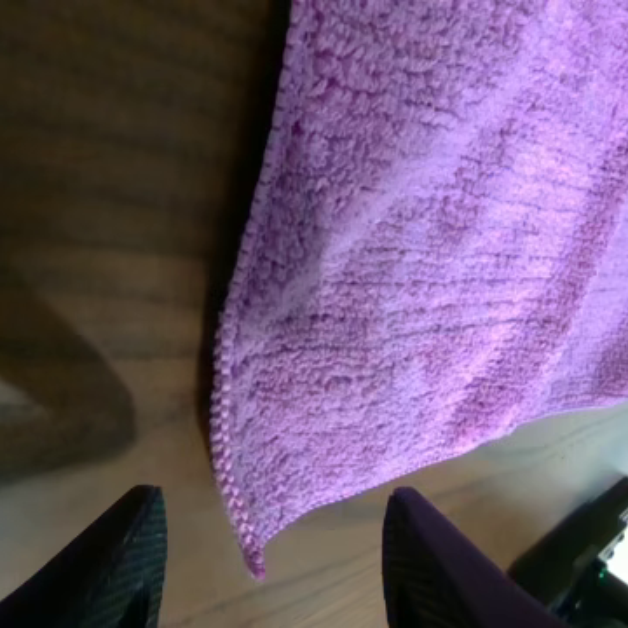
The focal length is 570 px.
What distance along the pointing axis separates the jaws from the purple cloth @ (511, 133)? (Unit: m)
0.070 m.
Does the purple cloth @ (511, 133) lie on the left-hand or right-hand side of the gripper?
Right.
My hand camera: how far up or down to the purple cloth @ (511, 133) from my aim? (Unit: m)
Up by 0.052 m.
